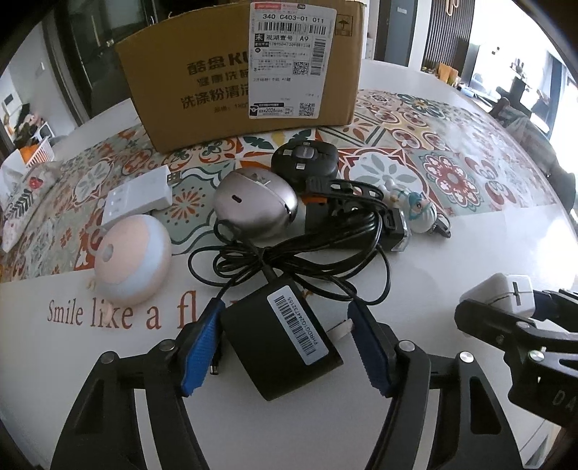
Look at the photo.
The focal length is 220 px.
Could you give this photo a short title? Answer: Tabletop clutter with a gripper
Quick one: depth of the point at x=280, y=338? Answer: Close to 9.3 centimetres.
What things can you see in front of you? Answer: I can see a cardboard box, a tangle of black cable, a silver rounded case, a pale round object, a small white box-shaped item and other small things on a patterned table.
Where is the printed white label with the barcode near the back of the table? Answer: It is stuck on the front of the cardboard box.
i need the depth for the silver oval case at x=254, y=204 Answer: The silver oval case at x=254, y=204 sits about 13.6 centimetres away.
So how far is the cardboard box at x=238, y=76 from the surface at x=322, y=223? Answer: They're about 15.9 centimetres apart.
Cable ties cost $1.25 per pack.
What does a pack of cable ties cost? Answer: $1.25
